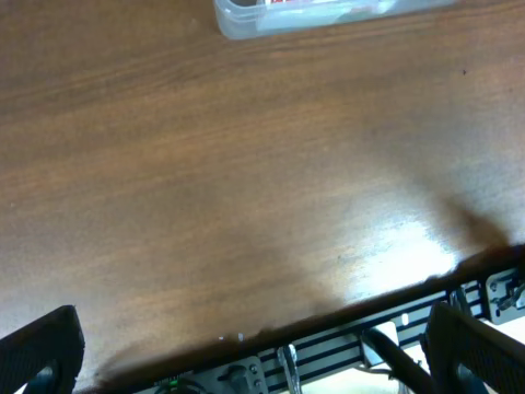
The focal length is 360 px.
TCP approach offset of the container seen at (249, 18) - 0.29 m
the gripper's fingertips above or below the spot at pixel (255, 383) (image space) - above
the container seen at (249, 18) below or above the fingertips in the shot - above
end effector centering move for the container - left 0.01 m, up 0.08 m
